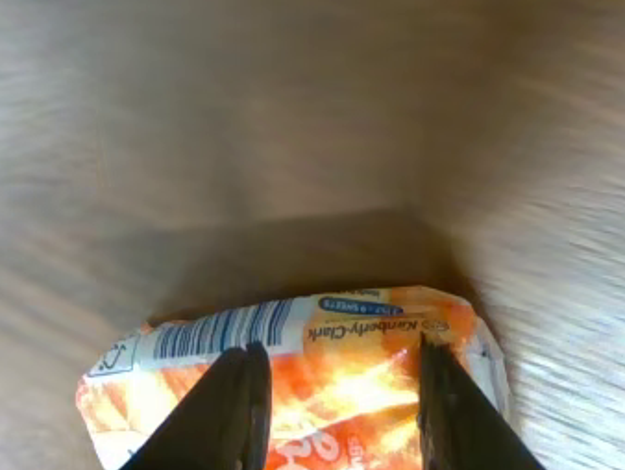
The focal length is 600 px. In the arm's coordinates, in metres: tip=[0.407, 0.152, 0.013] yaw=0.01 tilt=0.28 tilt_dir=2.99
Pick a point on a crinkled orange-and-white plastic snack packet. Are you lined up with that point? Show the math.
Crinkled orange-and-white plastic snack packet: at (339, 339)
Going straight down, the gripper lands at: (331, 370)
Gap right in the image ≈ 0.000 m
Gap up in the image ≈ 0.004 m
Image right, in the arm's axes = (cos(yaw), sin(yaw)) = (cos(0.01), sin(0.01)) = (1.000, 0.010)
Image up, in the arm's axes = (-sin(yaw), cos(yaw)) = (-0.010, 1.000)
Move = gap right × image right + gap up × image up = 0.000 × (1.000, 0.010) + 0.004 × (-0.010, 1.000) = (0.000, 0.004) m
Target = tip + move = (0.407, 0.152) + (0.000, 0.004) = (0.407, 0.156) m
Length of the move = √(0.000² + 0.004²) = 0.004 m
Lined up (within 0.02 m)? 0.004 < 0.02, so yes
